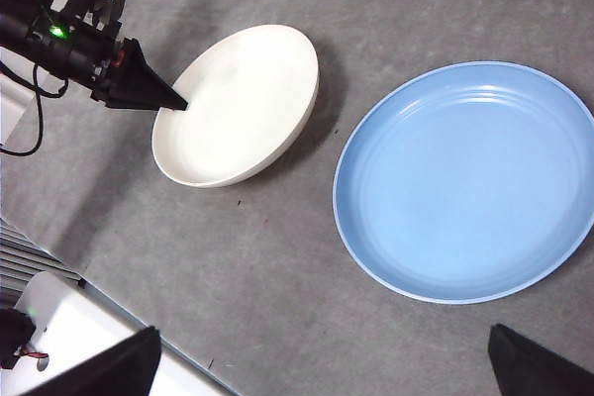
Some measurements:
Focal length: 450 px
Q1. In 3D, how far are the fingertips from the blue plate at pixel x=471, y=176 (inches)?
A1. The blue plate at pixel x=471, y=176 sits 10.5 inches from the gripper's fingertips.

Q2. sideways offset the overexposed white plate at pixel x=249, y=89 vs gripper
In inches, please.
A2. The side-to-side move that centers the gripper on the overexposed white plate at pixel x=249, y=89 is 3.2 inches left.

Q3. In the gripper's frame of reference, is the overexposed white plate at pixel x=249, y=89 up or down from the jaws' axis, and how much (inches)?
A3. The up/down offset of the overexposed white plate at pixel x=249, y=89 from the tool axis, in the gripper's own frame, is 1.6 inches up.

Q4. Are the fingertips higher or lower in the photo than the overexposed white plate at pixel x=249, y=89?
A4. The fingertips are lower in the photo.

